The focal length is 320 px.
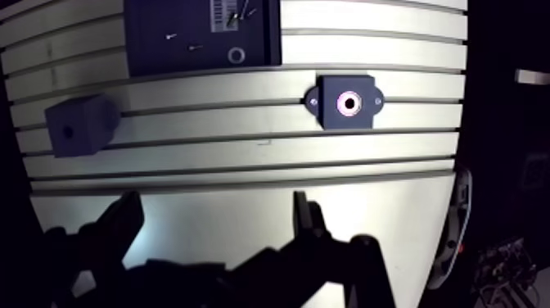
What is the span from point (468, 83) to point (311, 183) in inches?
54.16

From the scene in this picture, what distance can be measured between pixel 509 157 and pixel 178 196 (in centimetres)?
198.0

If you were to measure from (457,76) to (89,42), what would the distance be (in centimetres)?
58.0

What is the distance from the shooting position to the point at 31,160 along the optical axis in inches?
17.92

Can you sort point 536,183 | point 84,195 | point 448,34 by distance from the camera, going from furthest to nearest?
point 536,183 → point 84,195 → point 448,34

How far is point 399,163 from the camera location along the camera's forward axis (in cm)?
49.1

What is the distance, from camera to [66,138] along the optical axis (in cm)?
37.3

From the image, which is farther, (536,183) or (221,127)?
(536,183)

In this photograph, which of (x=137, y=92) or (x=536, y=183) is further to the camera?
(x=536, y=183)

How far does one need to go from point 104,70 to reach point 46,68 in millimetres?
117

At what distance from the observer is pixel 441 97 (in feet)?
1.47

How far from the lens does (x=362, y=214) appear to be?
51.2 centimetres

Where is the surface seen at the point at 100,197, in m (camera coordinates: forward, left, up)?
(0.470, 0.288, -0.058)

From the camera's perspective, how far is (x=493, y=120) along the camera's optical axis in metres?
1.46

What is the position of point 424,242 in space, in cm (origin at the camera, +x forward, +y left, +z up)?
(54.5, -29.7, -15.4)

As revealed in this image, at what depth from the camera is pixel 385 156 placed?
483 millimetres

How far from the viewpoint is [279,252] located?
105mm

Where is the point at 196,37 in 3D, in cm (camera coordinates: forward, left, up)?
(39.4, 10.3, 17.0)

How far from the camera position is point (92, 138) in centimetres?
38.5

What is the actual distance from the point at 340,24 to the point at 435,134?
0.785ft

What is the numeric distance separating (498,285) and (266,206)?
6.826ft

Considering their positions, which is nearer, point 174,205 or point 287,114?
point 287,114

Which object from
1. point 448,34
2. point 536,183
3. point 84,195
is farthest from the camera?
point 536,183
